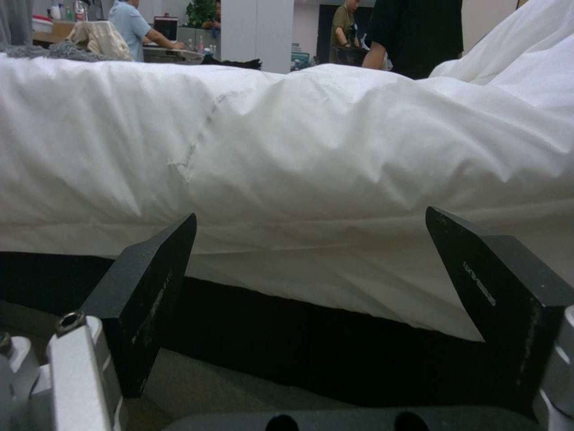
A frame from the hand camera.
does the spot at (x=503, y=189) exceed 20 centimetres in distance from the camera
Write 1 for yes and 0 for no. 1
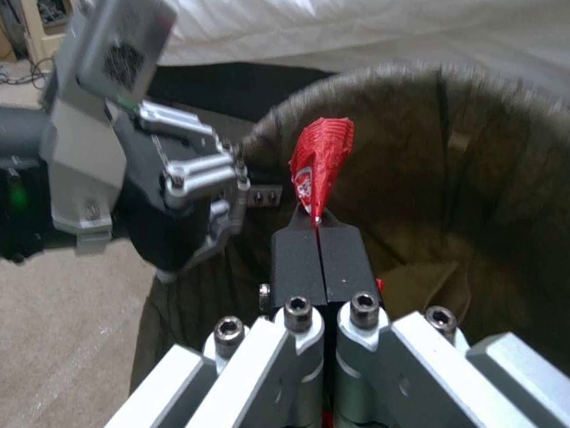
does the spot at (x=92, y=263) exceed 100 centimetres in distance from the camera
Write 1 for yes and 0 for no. 0
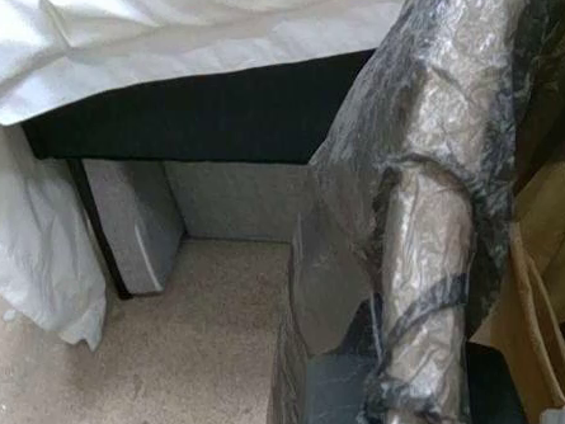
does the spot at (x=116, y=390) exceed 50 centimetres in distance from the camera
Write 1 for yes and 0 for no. 1
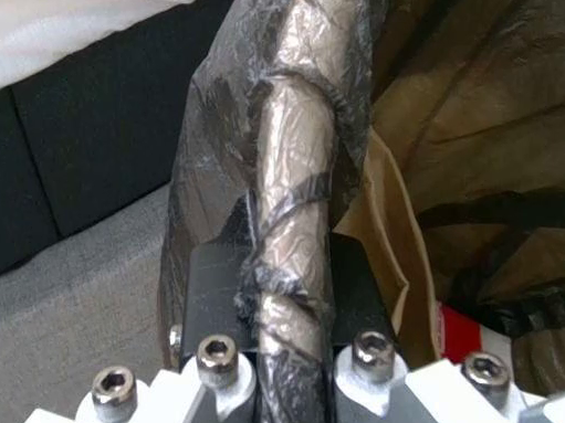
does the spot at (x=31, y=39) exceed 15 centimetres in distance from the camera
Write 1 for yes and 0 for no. 1
